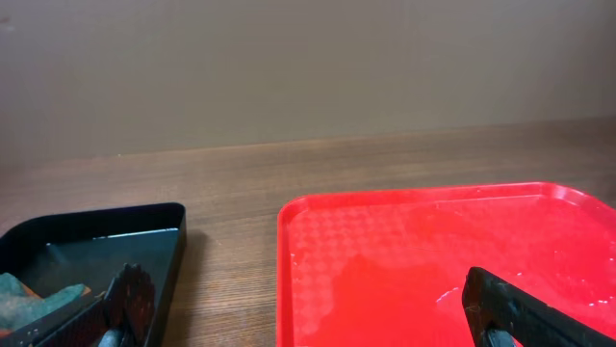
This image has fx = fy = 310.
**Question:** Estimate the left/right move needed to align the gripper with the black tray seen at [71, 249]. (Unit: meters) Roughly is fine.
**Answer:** 0.27 m to the left

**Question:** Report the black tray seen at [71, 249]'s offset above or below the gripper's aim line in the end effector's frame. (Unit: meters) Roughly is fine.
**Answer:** 0.16 m down

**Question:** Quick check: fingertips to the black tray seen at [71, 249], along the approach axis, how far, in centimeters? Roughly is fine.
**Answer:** 21 cm

